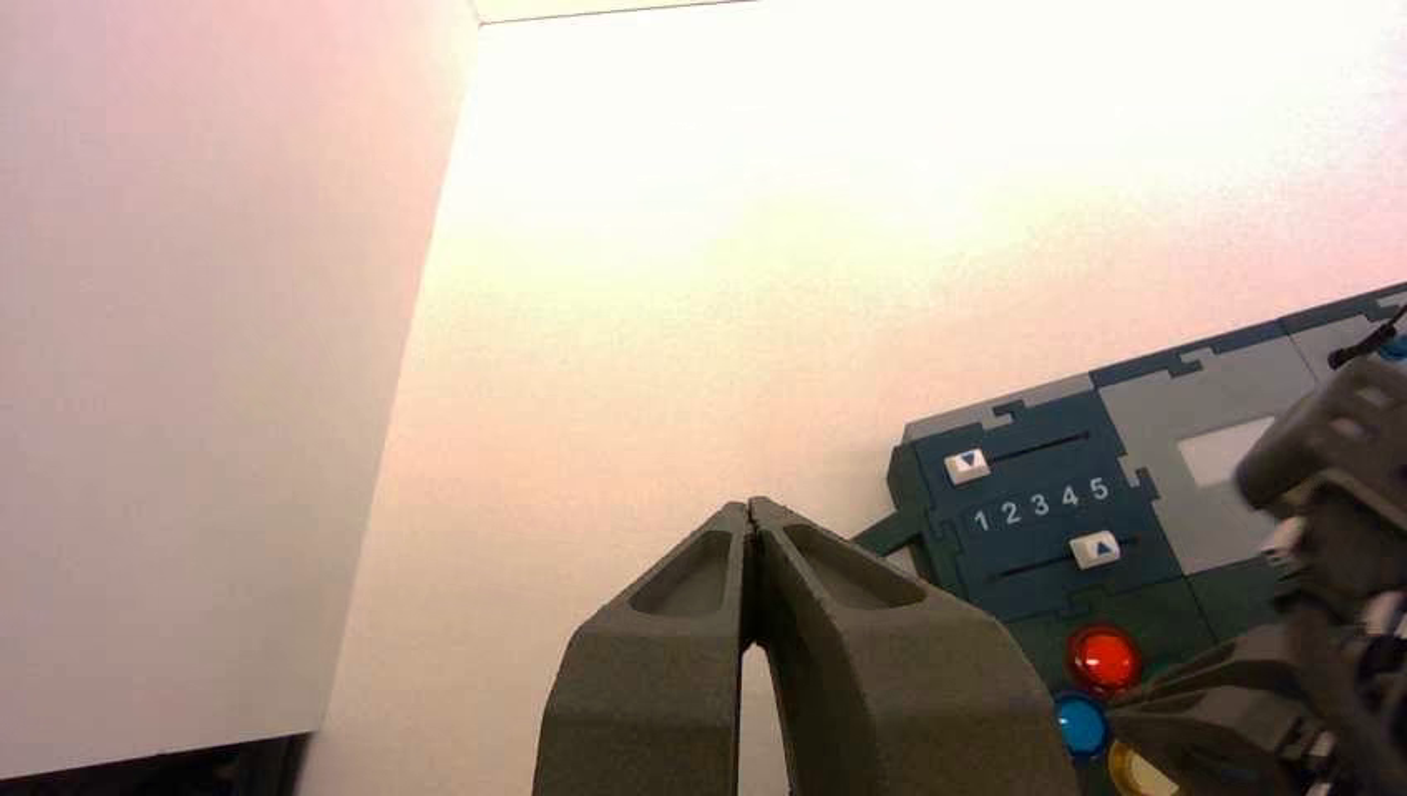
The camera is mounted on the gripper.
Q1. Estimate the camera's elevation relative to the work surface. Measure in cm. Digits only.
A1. 47.3

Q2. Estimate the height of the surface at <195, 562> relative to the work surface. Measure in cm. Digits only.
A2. 13.4

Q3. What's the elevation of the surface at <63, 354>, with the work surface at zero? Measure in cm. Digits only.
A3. 23.3

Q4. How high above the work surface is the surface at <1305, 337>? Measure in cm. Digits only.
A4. 8.7

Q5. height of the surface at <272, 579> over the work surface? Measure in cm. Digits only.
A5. 7.6

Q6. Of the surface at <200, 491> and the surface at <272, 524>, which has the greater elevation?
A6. surface at <200, 491>

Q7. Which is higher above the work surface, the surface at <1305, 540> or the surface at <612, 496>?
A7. surface at <1305, 540>

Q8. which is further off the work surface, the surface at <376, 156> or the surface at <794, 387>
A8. surface at <376, 156>

